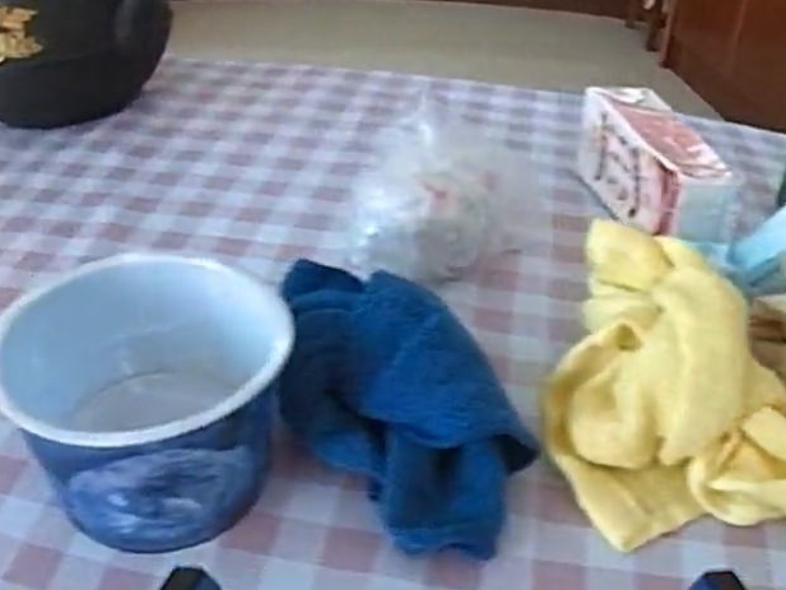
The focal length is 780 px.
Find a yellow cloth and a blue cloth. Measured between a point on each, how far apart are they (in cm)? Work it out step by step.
Yellow cloth: at (669, 422), depth ≈ 22.0 cm
Blue cloth: at (386, 388), depth ≈ 21.2 cm
Offset across the image ≈ 8.2 cm
Depth offset = 22.0 - 21.2 = 0.8 cm
Straight-line distance = √(offset across the image² + depth offset²) = √(8.2² + 0.8²) = 8.2 cm
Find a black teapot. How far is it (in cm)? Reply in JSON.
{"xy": [60, 42], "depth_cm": 36.9}
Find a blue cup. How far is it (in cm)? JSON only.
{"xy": [138, 370], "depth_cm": 24.3}
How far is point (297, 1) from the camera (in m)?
2.317
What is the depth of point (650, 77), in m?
2.001
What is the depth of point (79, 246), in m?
0.319
